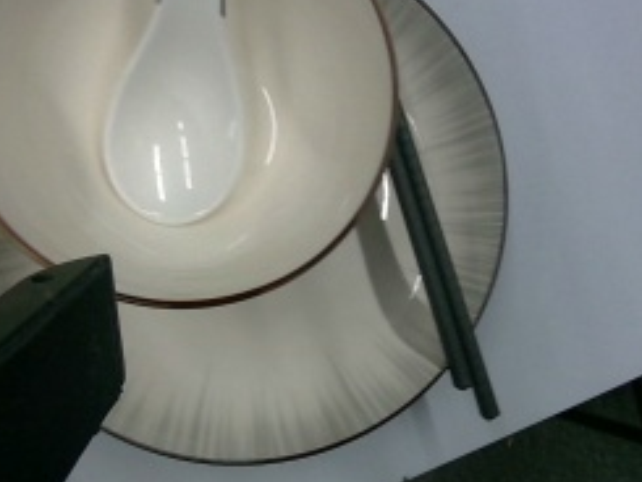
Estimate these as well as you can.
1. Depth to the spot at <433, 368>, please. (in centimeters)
20.5 cm
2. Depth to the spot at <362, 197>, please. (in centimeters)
15.4 cm
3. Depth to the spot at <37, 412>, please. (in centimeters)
7.1 cm
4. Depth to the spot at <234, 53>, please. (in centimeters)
18.5 cm
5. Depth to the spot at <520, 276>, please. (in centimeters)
24.0 cm
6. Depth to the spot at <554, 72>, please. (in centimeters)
24.2 cm
